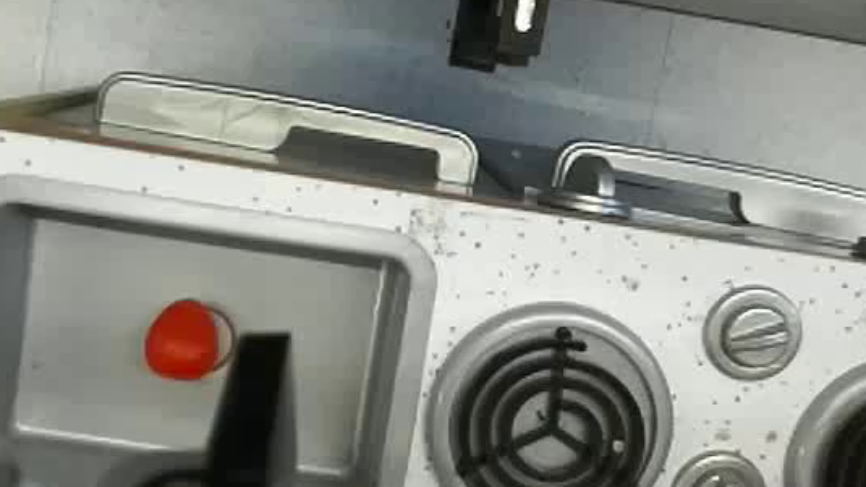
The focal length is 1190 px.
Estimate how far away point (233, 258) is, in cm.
70.4
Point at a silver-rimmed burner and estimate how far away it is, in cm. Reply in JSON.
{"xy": [554, 400], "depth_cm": 65.1}
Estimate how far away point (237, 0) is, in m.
1.15
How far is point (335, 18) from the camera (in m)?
1.16
